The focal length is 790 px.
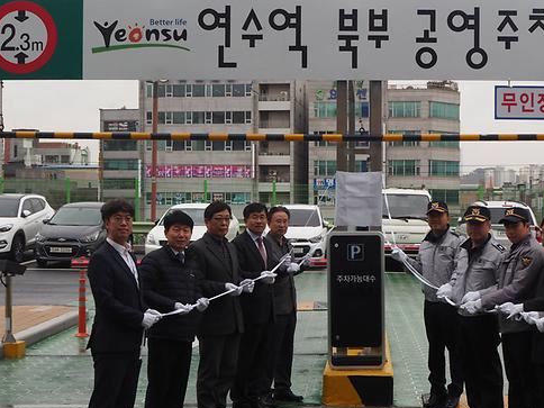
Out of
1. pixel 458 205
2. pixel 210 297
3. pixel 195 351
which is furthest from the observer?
pixel 458 205

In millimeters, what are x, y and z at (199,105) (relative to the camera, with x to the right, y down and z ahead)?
(-7083, -9738, 78876)

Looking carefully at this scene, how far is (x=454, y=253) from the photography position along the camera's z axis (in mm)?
6756

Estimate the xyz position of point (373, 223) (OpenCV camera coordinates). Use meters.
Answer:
(0.95, 0.18, 7.35)

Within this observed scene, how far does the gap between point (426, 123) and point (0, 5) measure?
68943 millimetres

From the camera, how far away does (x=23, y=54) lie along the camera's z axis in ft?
25.6

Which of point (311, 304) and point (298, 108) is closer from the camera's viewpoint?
point (311, 304)

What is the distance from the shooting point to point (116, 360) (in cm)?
538

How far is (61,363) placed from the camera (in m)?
9.07

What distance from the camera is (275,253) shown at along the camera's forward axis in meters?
7.22

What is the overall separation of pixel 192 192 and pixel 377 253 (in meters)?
24.4

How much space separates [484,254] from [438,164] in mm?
63937

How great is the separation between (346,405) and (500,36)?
3715mm

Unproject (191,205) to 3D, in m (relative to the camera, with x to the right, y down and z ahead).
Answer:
(-2.11, 0.03, 21.20)

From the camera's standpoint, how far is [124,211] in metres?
5.41

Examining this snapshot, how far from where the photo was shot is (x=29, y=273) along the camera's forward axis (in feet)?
60.9

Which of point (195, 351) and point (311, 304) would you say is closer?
point (195, 351)

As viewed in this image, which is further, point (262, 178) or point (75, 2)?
point (262, 178)

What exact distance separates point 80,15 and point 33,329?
462 cm

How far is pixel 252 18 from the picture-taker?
7.52m

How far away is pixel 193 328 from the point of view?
19.1 ft

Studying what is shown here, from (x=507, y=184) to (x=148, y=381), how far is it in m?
28.8

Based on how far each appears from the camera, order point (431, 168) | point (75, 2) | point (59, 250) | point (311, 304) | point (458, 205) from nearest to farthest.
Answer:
point (75, 2)
point (311, 304)
point (59, 250)
point (458, 205)
point (431, 168)
